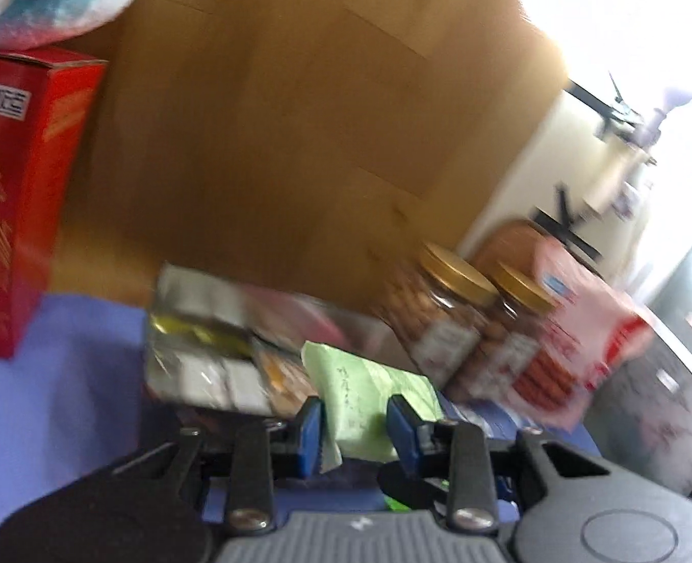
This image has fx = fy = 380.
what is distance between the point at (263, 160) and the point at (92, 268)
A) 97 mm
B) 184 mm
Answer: B)
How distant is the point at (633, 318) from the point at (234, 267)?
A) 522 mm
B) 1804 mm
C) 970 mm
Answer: A)
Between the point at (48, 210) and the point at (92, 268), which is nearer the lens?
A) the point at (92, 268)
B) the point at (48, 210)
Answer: B)
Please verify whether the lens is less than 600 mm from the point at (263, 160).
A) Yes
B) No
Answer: A)
